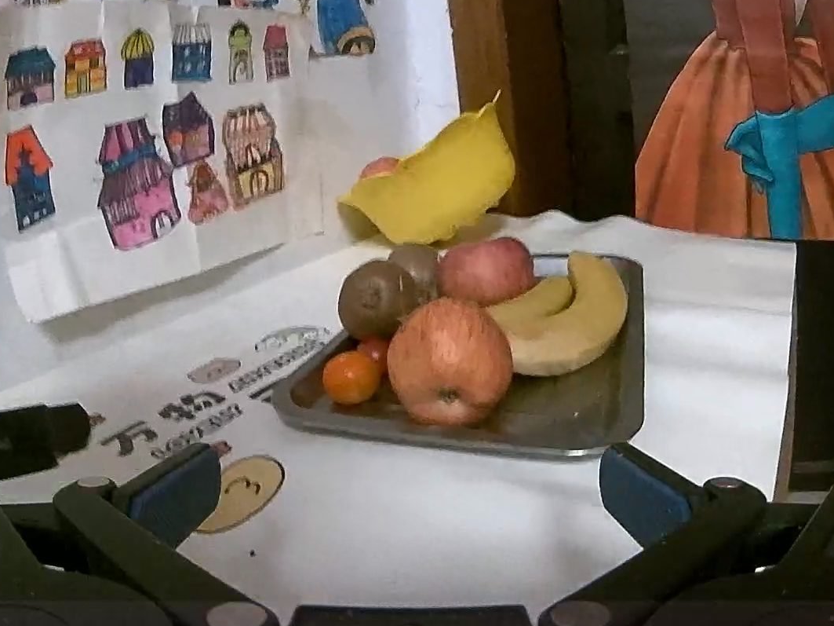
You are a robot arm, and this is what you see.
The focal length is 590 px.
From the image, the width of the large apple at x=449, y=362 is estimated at 6.2 cm.
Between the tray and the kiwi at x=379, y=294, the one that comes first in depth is the tray.
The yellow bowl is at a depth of 58.7 cm.
